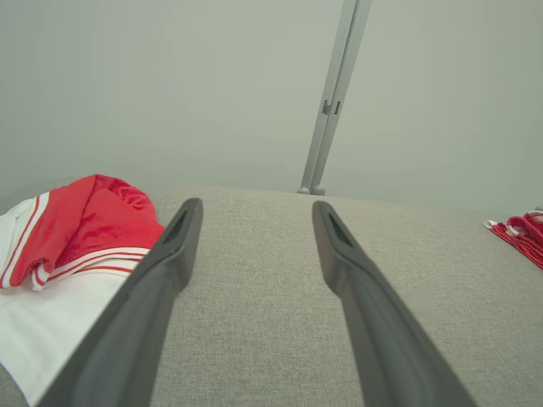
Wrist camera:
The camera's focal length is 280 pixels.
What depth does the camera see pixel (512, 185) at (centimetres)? 98.7
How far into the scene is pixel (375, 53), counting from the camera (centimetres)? 68.6
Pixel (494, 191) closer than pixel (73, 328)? No.
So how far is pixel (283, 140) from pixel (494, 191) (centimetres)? 78.3
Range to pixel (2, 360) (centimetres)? 17.3
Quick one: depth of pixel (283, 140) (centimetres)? 73.5
